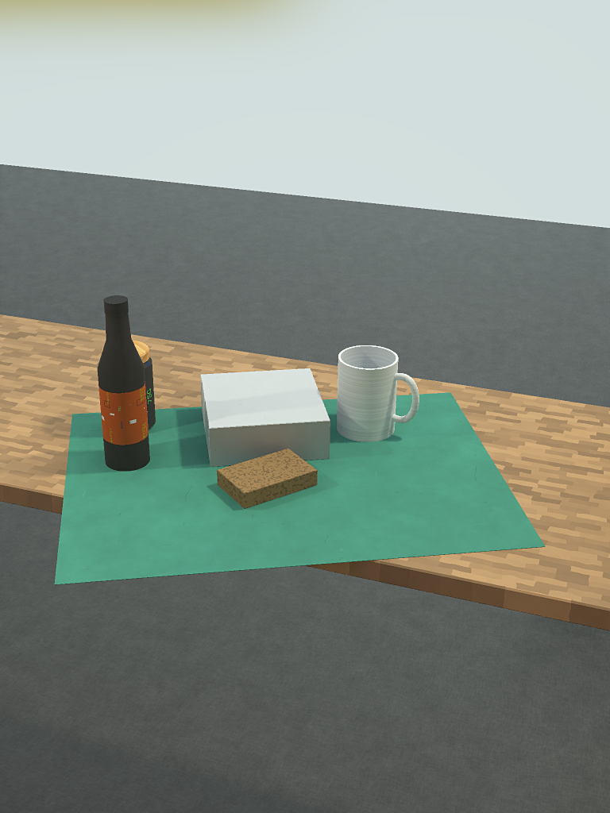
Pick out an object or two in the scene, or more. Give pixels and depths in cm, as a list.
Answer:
- box (267, 478): 136.4 cm

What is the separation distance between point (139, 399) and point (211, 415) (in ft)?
0.34

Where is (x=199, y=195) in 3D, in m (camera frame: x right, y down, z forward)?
(-0.599, -1.199, 6.109)

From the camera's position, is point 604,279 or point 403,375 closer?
point 403,375

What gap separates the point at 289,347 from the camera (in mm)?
4175

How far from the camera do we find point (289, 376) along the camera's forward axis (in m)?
1.55

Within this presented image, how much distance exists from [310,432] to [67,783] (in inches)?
45.16

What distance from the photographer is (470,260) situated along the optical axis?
5.13 metres

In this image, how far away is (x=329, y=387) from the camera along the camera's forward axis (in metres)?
1.66

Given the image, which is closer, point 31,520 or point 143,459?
point 143,459

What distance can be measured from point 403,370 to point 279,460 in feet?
8.61

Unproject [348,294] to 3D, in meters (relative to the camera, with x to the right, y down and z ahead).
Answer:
(0.189, -0.488, 4.697)

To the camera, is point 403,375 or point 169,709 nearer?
point 403,375

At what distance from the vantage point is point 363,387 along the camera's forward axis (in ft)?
4.81

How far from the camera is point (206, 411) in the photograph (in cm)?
145.2

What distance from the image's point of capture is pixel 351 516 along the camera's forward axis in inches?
52.31

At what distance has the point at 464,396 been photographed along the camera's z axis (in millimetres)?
1637

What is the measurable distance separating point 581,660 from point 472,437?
1226 millimetres
